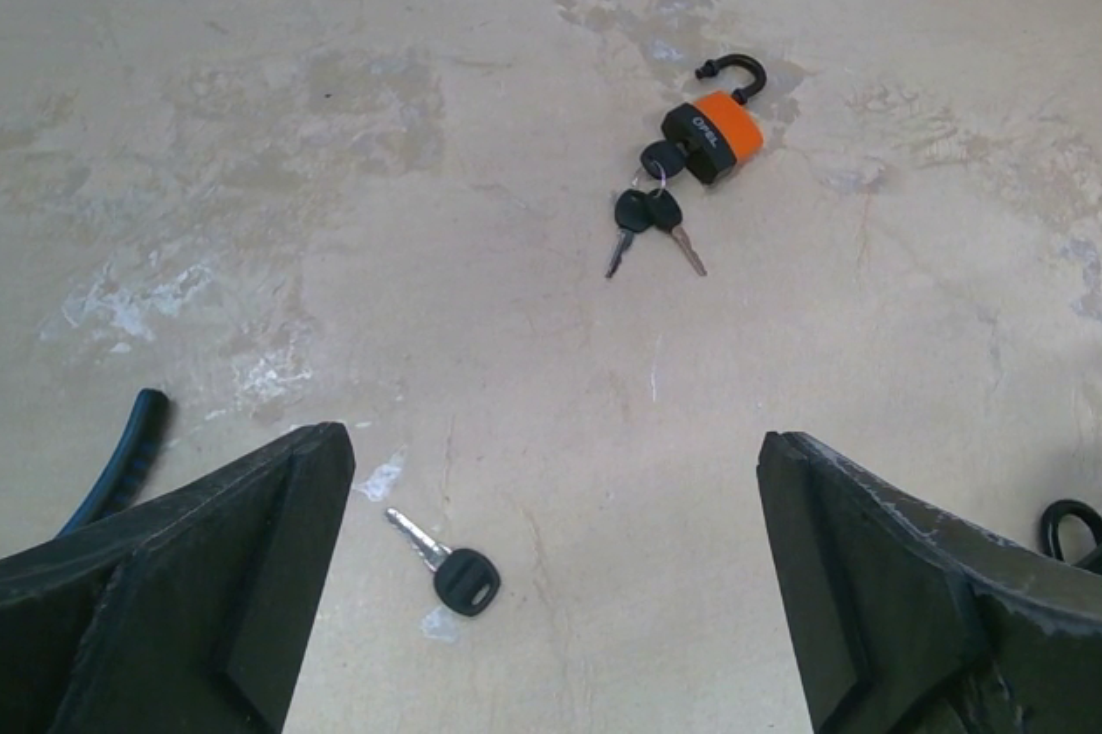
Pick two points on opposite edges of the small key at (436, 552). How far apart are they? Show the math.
Physical size ≈ 6.2 cm
Endpoints: (393, 509), (488, 604)
Size in the image = √((488 - 393)² + (604 - 509)²) = 134 px
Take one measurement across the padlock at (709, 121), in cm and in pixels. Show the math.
Physical size ≈ 4.8 cm
Endpoints: (683, 104), (754, 152)
Size in the image = √((754 - 683)² + (152 - 104)²) = 86 px
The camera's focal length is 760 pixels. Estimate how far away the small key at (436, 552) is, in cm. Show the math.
Depth = focal length × physical size / size in the image = 760 × 6.2 / 134 = 35.2 cm
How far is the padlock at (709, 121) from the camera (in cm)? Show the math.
Depth = focal length × physical size / size in the image = 760 × 4.8 / 86 = 42.4 cm
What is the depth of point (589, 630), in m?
0.349
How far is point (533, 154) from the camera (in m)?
0.424
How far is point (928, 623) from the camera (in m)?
0.077
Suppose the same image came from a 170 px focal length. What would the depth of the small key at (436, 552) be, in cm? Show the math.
Depth = focal length × physical size / size in the image = 170 × 6.2 / 134 = 7.9 cm
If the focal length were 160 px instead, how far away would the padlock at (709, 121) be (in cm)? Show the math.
Depth = focal length × physical size / size in the image = 160 × 4.8 / 86 = 8.9 cm
